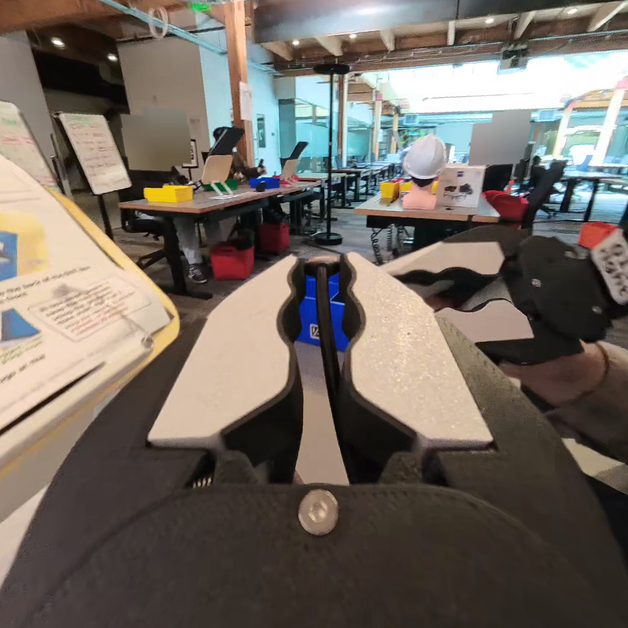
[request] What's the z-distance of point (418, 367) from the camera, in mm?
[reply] 78 millimeters
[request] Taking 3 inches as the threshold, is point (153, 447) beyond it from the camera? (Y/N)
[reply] N
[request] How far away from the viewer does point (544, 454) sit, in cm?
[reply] 6.2 centimeters
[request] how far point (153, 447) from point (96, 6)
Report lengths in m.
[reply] 6.591 meters
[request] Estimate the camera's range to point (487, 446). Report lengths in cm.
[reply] 6.4 centimeters
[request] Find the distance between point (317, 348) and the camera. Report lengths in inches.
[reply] 24.4 inches
